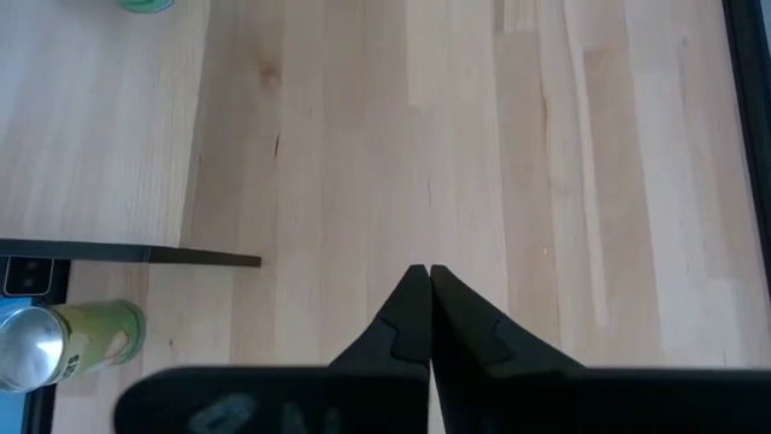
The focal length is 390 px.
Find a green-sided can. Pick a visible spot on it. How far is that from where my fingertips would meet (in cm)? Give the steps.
Where the fingertips would meet: pixel (421, 280), depth ≈ 10.9 cm
Green-sided can: pixel (65, 339), depth ≈ 31.3 cm
Ahead = object depth − fingertip depth = 31.3 − 10.9 = 20.4 cm
Right of the fingertips ≈ -27.1 cm
Down from the fingertips ≈ 8.4 cm
Straight-line distance = √(ahead² + right² + down²) = √(20.4² + (-27.1)² + 8.4²) = 34.9 cm
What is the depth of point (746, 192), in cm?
37.8
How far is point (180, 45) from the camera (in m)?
0.286
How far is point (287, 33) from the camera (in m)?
0.443
